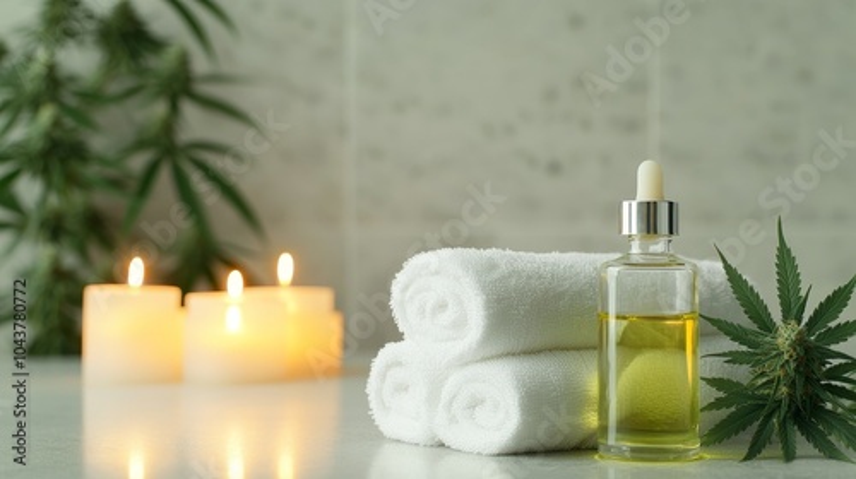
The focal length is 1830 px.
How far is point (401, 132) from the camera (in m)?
1.550
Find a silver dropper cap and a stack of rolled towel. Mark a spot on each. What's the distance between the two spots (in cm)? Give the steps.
Silver dropper cap: at (649, 206), depth: about 90.6 cm
Stack of rolled towel: at (511, 351), depth: about 93.4 cm
Gap across the image: about 10.0 cm
Depth gap = 93.4 - 90.6 = 2.8 cm
Total distance = sqrt(gap across the image^2 + depth gap^2) = sqrt(10.0^2 + 2.8^2) = 10.4 cm
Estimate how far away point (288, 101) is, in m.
1.564
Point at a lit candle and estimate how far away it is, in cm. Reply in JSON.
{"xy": [132, 332], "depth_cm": 132.2}
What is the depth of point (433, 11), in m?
1.549
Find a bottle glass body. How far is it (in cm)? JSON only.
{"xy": [647, 354], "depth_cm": 91.1}
